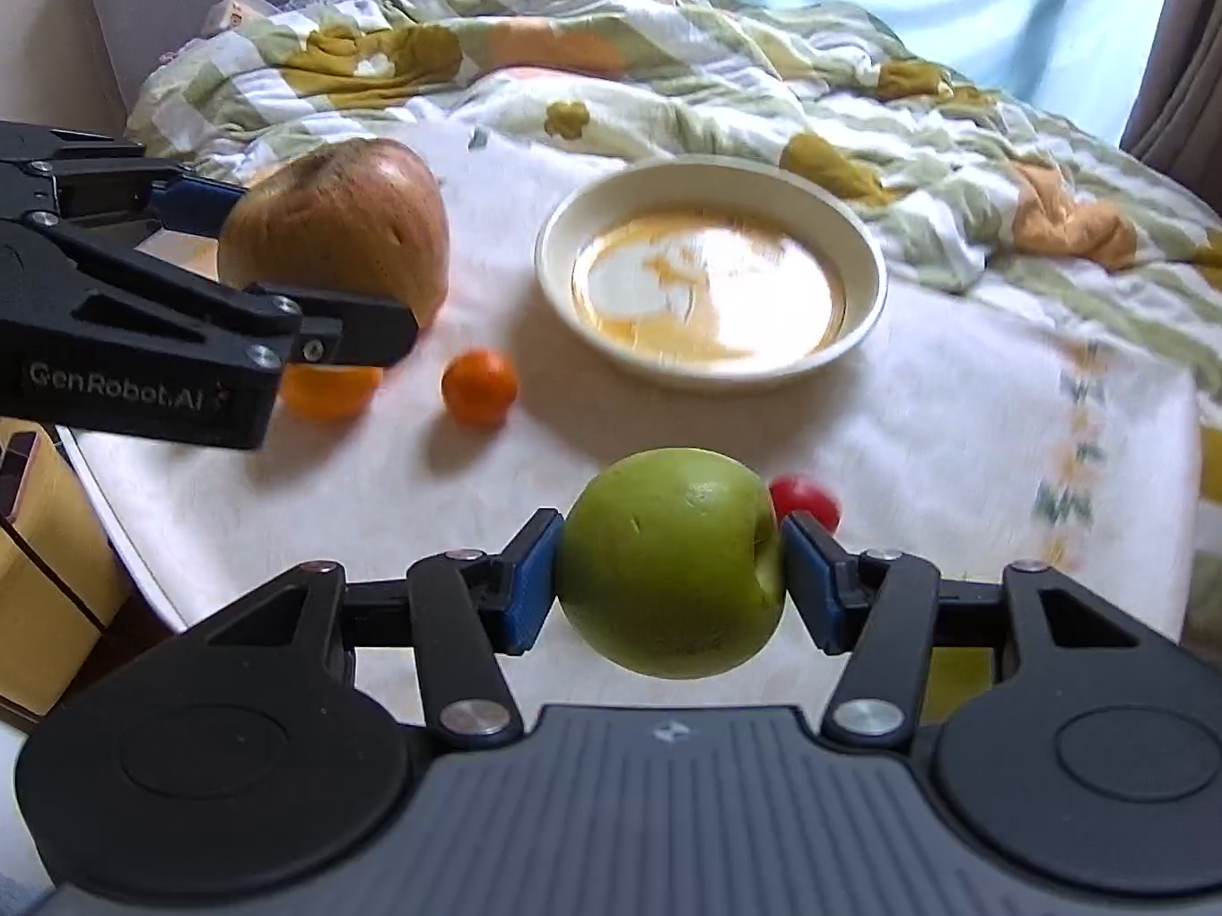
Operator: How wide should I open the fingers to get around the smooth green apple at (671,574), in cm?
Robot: I'd put it at 4.3 cm.
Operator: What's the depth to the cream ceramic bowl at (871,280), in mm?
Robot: That's 362 mm.
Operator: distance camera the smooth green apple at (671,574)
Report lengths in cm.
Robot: 11.4 cm or so.
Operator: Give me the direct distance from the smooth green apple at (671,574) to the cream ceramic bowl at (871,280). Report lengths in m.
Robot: 0.285 m or so.
